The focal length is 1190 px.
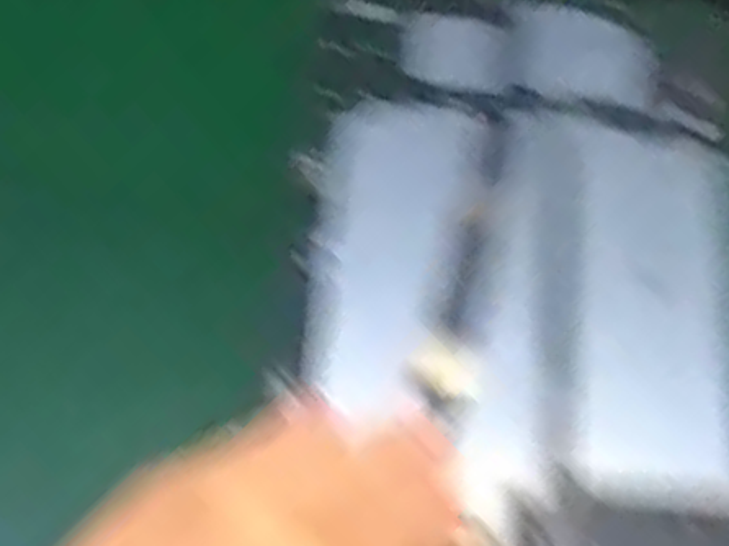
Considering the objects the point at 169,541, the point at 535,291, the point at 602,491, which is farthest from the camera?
the point at 535,291

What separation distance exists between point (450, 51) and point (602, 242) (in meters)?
0.091

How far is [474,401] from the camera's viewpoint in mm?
372

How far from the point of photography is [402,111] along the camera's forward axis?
42.7cm

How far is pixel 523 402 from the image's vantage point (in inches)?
14.66

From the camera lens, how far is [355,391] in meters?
0.371

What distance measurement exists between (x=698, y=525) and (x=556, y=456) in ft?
0.146

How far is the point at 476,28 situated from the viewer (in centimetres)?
43.8

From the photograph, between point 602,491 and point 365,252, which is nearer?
point 602,491

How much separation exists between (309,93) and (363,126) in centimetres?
2.4

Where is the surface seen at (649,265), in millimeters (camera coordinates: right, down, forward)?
(92, -2, 397)

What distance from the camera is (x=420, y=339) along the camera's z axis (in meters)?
0.382

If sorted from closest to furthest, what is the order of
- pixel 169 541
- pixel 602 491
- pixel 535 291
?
pixel 169 541, pixel 602 491, pixel 535 291

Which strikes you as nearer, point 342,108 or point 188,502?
point 188,502

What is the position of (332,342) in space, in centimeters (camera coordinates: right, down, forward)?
(-1.0, 2.2, 38.0)

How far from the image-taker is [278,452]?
33.1 cm

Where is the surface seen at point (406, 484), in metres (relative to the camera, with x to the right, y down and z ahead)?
(0.012, 0.061, 0.340)

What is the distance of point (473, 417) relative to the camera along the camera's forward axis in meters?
0.369

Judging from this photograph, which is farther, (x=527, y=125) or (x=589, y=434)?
(x=527, y=125)

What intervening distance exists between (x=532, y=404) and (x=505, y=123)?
107 millimetres

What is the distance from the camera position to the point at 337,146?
1.377 feet

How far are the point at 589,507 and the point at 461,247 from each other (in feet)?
0.317
